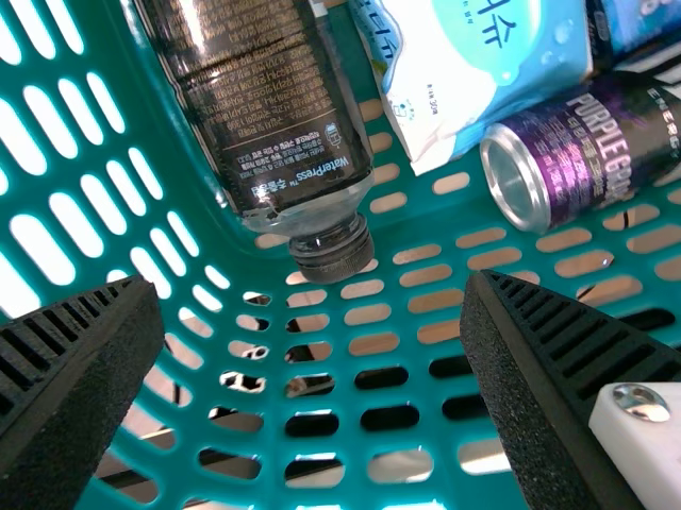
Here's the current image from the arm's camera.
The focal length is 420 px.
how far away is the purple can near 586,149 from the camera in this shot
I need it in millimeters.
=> 169 millimeters
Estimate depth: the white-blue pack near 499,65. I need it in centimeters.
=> 16.8 centimeters
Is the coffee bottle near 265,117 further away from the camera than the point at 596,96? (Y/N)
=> N
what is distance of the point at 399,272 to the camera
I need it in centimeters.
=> 21.1 centimeters
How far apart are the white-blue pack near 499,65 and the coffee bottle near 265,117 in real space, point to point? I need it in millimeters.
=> 98 millimeters
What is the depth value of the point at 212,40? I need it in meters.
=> 0.138 meters
